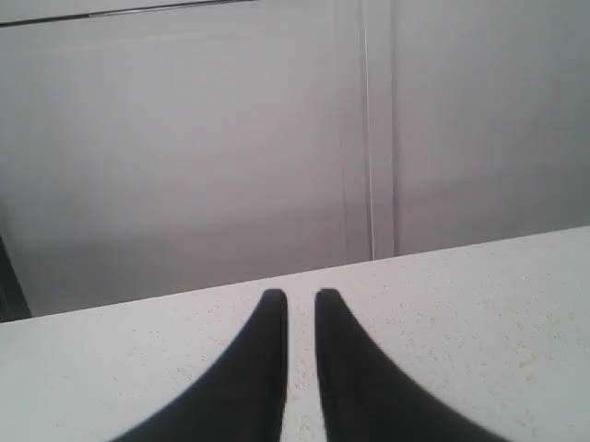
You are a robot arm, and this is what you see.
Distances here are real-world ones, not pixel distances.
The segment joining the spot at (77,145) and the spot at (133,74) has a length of seven inches.
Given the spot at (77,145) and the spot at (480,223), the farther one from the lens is the spot at (480,223).
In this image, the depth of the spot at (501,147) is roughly forty-two inches.
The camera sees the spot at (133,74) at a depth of thirty-five inches.
